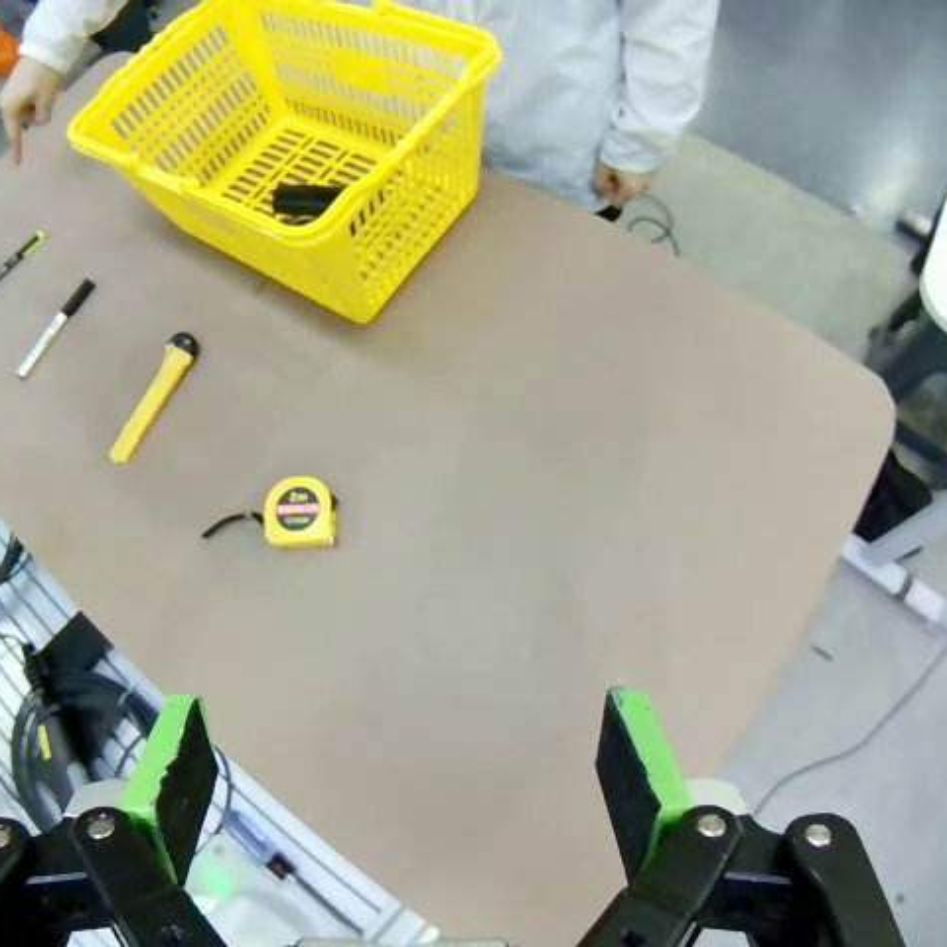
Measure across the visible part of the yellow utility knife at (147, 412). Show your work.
True size ≈ 14.3 cm
Endpoints: (121, 462), (190, 334)
Size in the image = sqrt((190 - 121)^2 + (462 - 334)^2) = 145 px
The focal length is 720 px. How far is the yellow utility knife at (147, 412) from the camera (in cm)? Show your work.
Depth = focal length * true size / size in the image = 720 * 14.3 / 145 = 71.0 cm
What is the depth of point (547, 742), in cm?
51.2
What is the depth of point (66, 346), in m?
0.737
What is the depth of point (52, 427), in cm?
70.5
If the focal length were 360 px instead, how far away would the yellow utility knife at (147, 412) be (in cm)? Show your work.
Depth = focal length * true size / size in the image = 360 * 14.3 / 145 = 35.5 cm
